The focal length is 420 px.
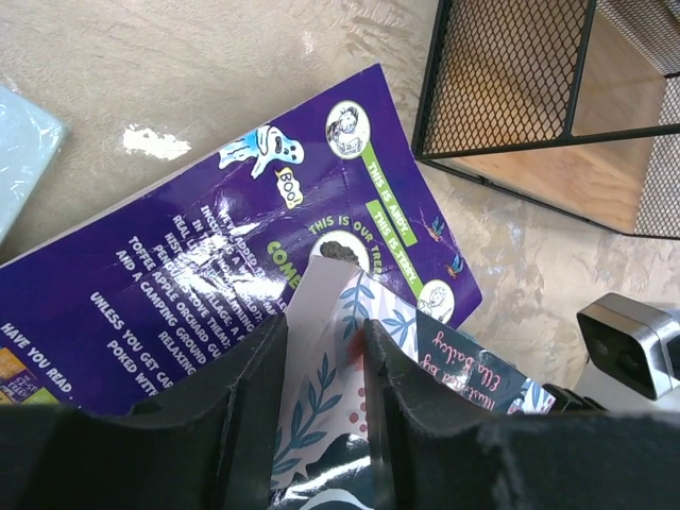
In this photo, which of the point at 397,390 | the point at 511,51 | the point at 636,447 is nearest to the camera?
the point at 636,447

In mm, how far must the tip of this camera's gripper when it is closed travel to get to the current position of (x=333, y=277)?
18

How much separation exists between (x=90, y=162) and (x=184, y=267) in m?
0.064

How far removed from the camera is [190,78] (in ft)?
0.575

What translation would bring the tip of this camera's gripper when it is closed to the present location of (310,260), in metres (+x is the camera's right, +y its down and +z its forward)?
(-0.006, -0.023, 0.015)

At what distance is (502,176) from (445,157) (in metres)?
0.073

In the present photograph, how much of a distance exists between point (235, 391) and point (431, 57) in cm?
22.9

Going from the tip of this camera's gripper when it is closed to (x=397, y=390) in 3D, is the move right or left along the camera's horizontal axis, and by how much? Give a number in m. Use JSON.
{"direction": "right", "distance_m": 0.018}

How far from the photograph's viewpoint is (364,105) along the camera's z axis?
176 millimetres

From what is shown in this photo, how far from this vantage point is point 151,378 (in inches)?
5.18

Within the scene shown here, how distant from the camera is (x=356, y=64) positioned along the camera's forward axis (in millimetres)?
219

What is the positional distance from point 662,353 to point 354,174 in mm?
168

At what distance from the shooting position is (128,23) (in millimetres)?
160

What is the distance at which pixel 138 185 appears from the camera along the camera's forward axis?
0.557ft

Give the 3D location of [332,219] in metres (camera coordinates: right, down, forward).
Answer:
(-0.006, -0.016, 0.171)

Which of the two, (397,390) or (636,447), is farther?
(397,390)

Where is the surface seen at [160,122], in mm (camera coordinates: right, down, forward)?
(-77, -56, 171)

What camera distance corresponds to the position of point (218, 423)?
0.066 meters

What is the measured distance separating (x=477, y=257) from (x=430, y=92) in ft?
0.392

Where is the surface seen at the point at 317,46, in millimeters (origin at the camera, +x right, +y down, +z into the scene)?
(-15, -106, 206)

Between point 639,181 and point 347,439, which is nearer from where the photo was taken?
point 347,439

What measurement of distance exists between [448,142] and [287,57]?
9.6cm

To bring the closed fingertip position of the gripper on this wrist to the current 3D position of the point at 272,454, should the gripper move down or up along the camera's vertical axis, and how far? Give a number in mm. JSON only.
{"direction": "down", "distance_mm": 30}

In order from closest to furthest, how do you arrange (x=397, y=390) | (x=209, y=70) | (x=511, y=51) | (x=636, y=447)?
(x=636, y=447), (x=397, y=390), (x=209, y=70), (x=511, y=51)

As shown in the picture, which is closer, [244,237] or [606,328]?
[244,237]

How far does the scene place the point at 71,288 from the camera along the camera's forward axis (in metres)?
0.121

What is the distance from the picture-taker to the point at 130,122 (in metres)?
0.165
